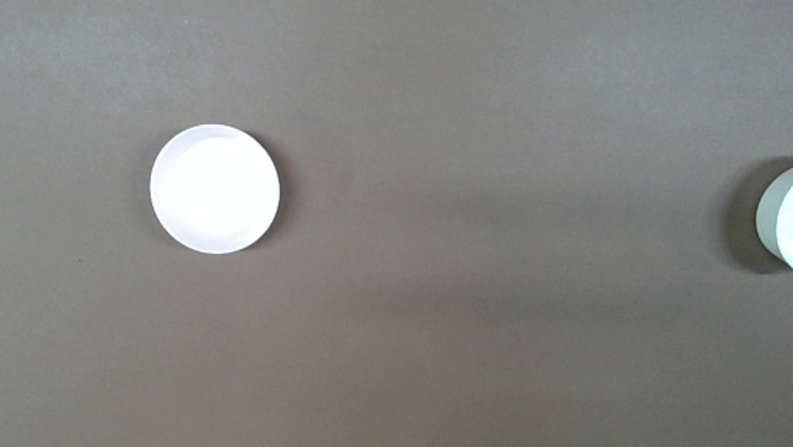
From where the picture was taken, the white bowl @ (x=215, y=183) is about 59 cm away.
The white bowl @ (x=215, y=183) is approximately 12 cm in width.
